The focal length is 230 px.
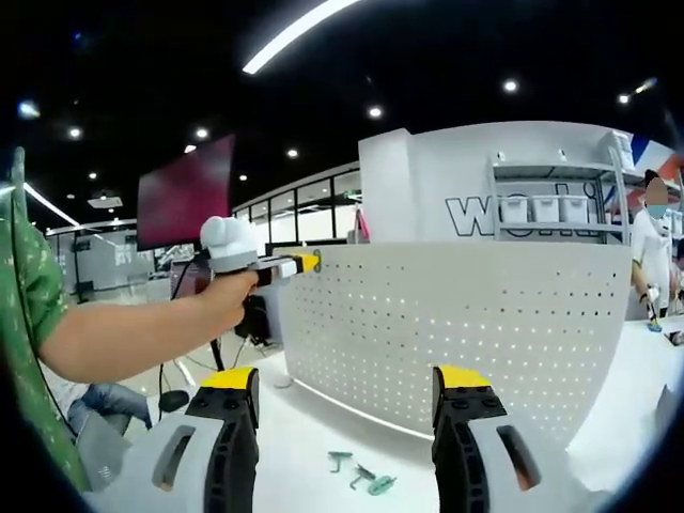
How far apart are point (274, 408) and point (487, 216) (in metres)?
2.627

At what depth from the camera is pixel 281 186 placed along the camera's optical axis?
505.1cm

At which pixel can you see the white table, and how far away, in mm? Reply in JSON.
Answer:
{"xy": [321, 428], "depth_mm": 384}

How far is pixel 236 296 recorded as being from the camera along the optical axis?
0.272 m

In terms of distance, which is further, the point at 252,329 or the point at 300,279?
the point at 252,329

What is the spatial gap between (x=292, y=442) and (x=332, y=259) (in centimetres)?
38.1

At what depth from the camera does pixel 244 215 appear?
241.64 inches

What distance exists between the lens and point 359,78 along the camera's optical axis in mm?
2016

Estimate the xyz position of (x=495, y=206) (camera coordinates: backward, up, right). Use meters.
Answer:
(-1.585, 0.497, 1.281)

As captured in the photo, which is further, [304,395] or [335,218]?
[335,218]

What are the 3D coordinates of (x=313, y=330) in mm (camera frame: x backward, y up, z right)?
(-484, -147, -71)

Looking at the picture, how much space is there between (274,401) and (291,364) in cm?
12.1

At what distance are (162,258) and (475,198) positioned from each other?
5.634 m

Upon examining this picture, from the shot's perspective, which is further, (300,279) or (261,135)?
(261,135)

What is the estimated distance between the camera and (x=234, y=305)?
0.891 ft

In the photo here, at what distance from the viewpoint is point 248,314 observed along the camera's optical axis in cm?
245.4

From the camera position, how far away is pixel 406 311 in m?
0.338

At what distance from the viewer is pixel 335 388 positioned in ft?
1.529
